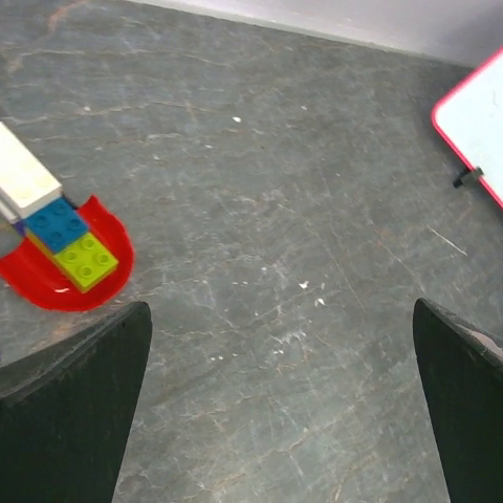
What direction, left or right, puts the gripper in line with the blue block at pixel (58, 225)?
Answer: Left.
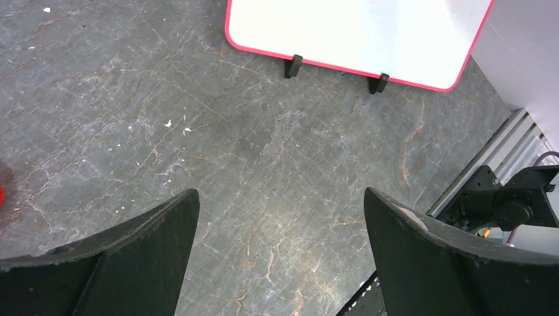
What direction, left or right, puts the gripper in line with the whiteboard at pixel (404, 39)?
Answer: Right.
